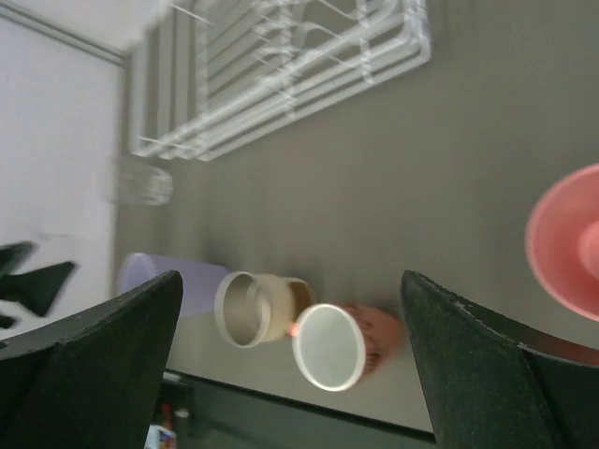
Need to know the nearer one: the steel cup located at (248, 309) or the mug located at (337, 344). The mug.
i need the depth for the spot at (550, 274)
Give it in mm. 198 mm.
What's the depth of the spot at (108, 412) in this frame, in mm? 90 mm.
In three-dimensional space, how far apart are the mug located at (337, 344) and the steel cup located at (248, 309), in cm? 12.2 cm.
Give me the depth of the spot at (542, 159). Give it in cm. 28.0 cm.
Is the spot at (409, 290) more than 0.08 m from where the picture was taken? Yes.
